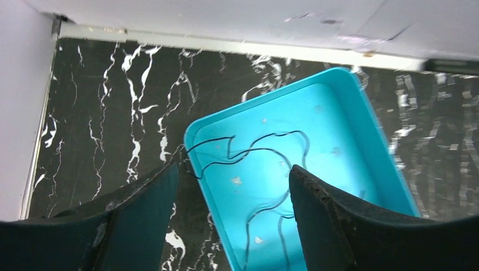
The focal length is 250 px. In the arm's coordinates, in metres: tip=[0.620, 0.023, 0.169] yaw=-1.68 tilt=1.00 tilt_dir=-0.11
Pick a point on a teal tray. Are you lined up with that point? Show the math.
Teal tray: pixel (319, 106)
Going straight down, the gripper lands at: (232, 167)
Gap right in the image ~ 0.105 m
Gap up in the image ~ 0.072 m
Image right, in the arm's axes = (cos(yaw), sin(yaw)) = (cos(-1.68), sin(-1.68)) = (-0.109, -0.994)
Image up, in the arm's axes = (-sin(yaw), cos(yaw)) = (0.994, -0.109)
Move = gap right * image right + gap up * image up = 0.105 * (-0.109, -0.994) + 0.072 * (0.994, -0.109) = (0.060, -0.112) m
New position = tip + move = (0.620, 0.023) + (0.060, -0.112) = (0.680, -0.089) m
Length of the move = sqrt(0.060**2 + (-0.112)**2) = 0.127 m
Lined up (within 0.02 m)? 0.127 >= 0.02, so no
